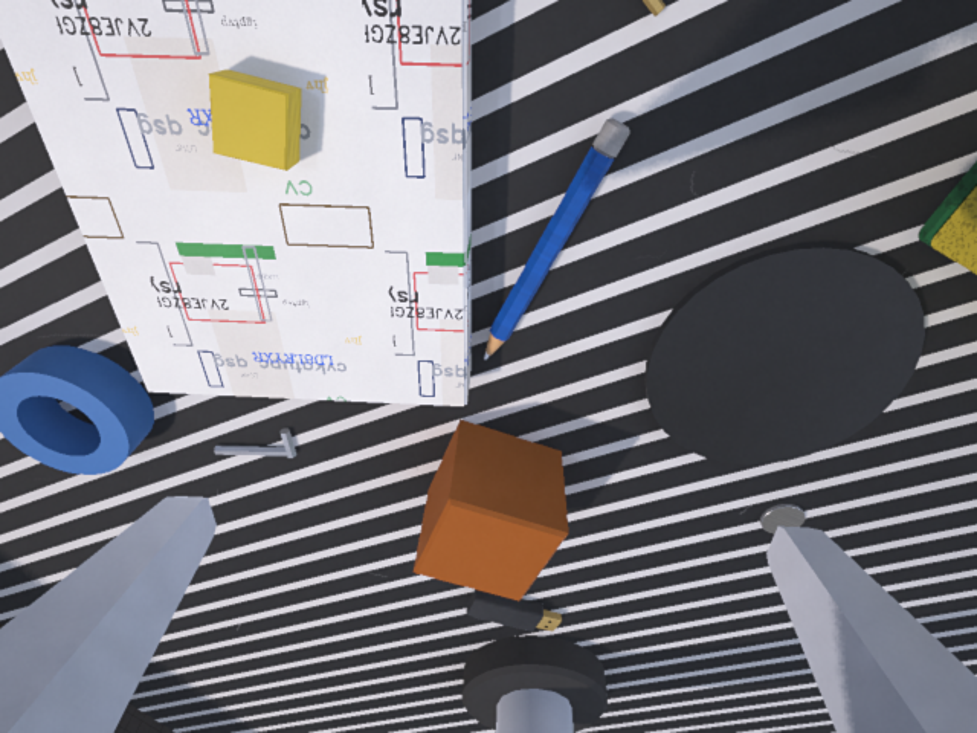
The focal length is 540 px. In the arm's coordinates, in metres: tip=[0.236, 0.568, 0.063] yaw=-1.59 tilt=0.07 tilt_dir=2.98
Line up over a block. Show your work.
Block: pixel (492, 512)
Spot straight below the gripper: (505, 259)
Error right in the image: about 0.000 m
Error up in the image: about -0.078 m
Image right, in the arm's axes = (cos(yaw), sin(yaw)) = (cos(-1.59), sin(-1.59)) = (-0.019, -1.000)
Image up, in the arm's axes = (-sin(yaw), cos(yaw)) = (1.000, -0.019)
Move = error right * image right + error up * image up = 0.000 * (-0.019, -1.000) + (-0.078) * (1.000, -0.019) = (-0.078, 0.001) m
Target = tip + move = (0.236, 0.568) + (-0.078, 0.001) = (0.158, 0.569) m
Distance to move = sqrt((-0.078)^2 + 0.001^2) = 0.078 m
Lined up before the move (within 0.02 m)? 0.078 >= 0.02, so no
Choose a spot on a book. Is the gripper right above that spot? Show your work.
Book: pixel (255, 240)
Spot straight below the gripper: (505, 259)
Error right in the image: about -0.079 m
Error up in the image: about 0.010 m
Image right, in the arm's axes = (cos(yaw), sin(yaw)) = (cos(-1.59), sin(-1.59)) = (-0.019, -1.000)
Image up, in the arm's axes = (-sin(yaw), cos(yaw)) = (1.000, -0.019)
Move = error right * image right + error up * image up = -0.079 * (-0.019, -1.000) + 0.010 * (1.000, -0.019) = (0.012, 0.079) m
Target = tip + move = (0.236, 0.568) + (0.012, 0.079) = (0.248, 0.647) m
Distance to move = sqrt(0.012^2 + 0.079^2) = 0.080 m
Lined up (within 0.02 m)? 0.080 >= 0.02, so no
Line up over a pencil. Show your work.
Pencil: pixel (557, 229)
Spot straight below the gripper: (505, 259)
Error right in the image: about 0.017 m
Error up in the image: about 0.014 m
Image right, in the arm's axes = (cos(yaw), sin(yaw)) = (cos(-1.59), sin(-1.59)) = (-0.019, -1.000)
Image up, in the arm's axes = (-sin(yaw), cos(yaw)) = (1.000, -0.019)
Move = error right * image right + error up * image up = 0.017 * (-0.019, -1.000) + 0.014 * (1.000, -0.019) = (0.014, -0.017) m
Target = tip + move = (0.236, 0.568) + (0.014, -0.017) = (0.250, 0.551) m
Distance to move = sqrt(0.014^2 + (-0.017)^2) = 0.022 m
Lined up before the move (within 0.02 m)? 0.022 >= 0.02, so no
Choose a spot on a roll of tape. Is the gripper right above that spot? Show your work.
Roll of tape: pixel (64, 431)
Spot straight below the gripper: (505, 259)
Error right in the image: about -0.187 m
Error up in the image: about -0.087 m
Image right, in the arm's axes = (cos(yaw), sin(yaw)) = (cos(-1.59), sin(-1.59)) = (-0.019, -1.000)
Image up, in the arm's axes = (-sin(yaw), cos(yaw)) = (1.000, -0.019)
Move = error right * image right + error up * image up = -0.187 * (-0.019, -1.000) + (-0.087) * (1.000, -0.019) = (-0.083, 0.189) m
Target = tip + move = (0.236, 0.568) + (-0.083, 0.189) = (0.153, 0.757) m
Distance to move = sqrt((-0.083)^2 + 0.189^2) = 0.206 m
Lined up (within 0.02 m)? 0.206 >= 0.02, so no
